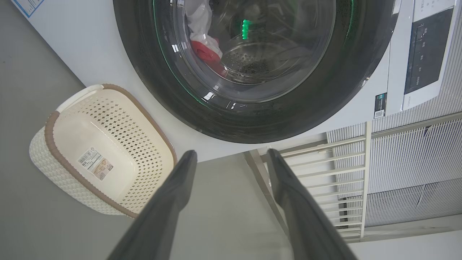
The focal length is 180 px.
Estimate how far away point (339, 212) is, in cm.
210.3
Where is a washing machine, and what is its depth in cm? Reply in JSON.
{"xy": [299, 69], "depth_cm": 38.6}
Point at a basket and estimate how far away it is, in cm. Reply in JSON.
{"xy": [101, 152], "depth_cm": 48.0}
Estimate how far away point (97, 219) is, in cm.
42.7
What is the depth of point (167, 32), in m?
0.342
